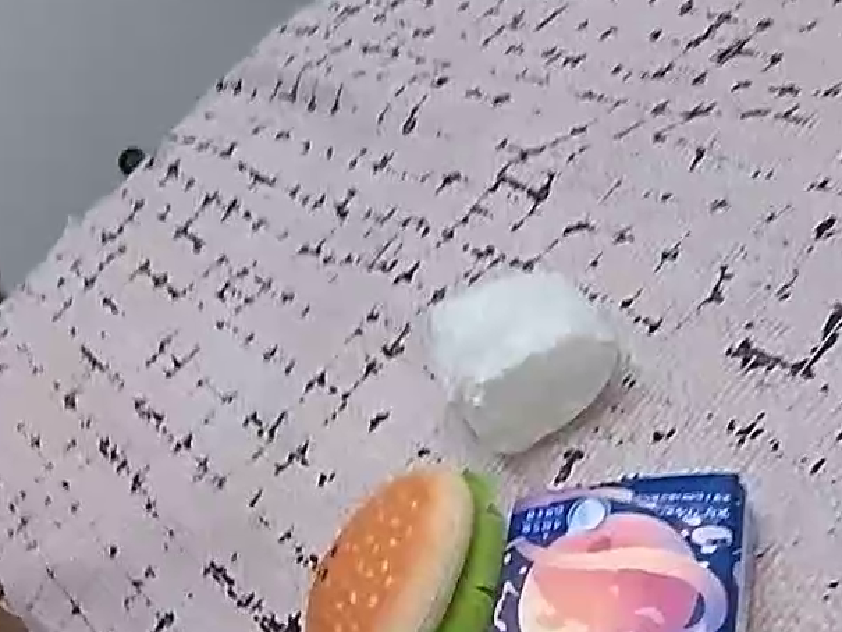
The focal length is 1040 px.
### Width of the crumpled white soft wad at x=522, y=358 greater than 2 cm?
yes

